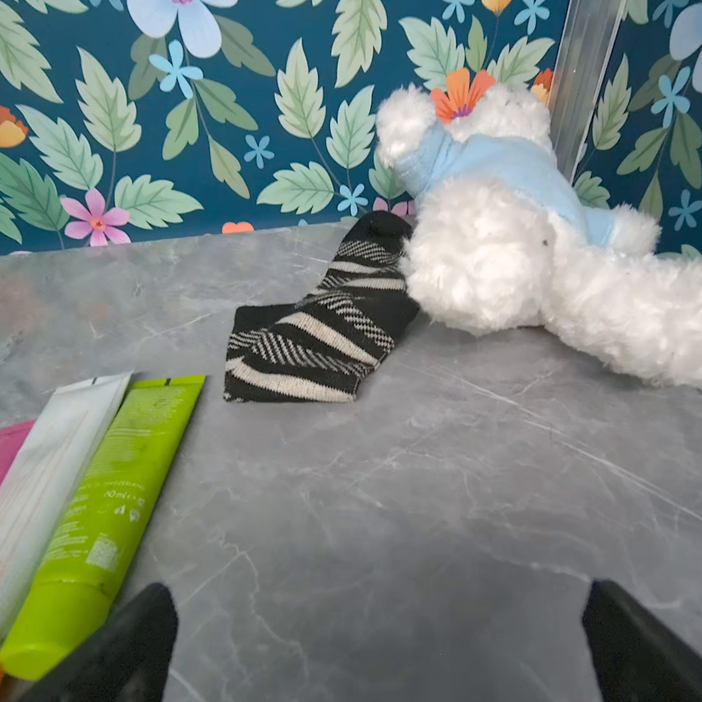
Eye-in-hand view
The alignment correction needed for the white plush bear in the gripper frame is 76 millimeters to the right and 41 millimeters up.
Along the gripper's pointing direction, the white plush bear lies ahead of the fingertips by 137 millimeters.
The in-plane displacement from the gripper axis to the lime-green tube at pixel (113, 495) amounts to 118 millimeters to the left and 49 millimeters down.
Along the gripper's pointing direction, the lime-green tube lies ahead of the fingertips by 87 millimeters.
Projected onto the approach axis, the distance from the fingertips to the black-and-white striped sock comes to 188 millimeters.
